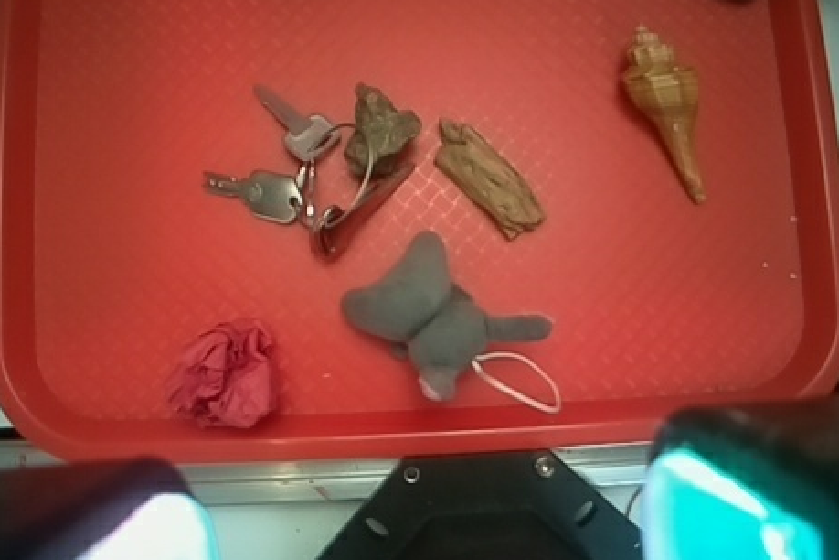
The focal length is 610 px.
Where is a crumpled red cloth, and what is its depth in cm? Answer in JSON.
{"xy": [225, 372], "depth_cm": 25.8}
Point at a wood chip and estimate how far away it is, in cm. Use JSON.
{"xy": [487, 180], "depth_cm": 27.6}
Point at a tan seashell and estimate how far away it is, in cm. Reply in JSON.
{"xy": [668, 101], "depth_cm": 27.1}
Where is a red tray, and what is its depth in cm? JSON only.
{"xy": [116, 59], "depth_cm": 28.7}
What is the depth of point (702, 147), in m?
0.294
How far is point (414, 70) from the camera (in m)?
0.291
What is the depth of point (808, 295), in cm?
28.8
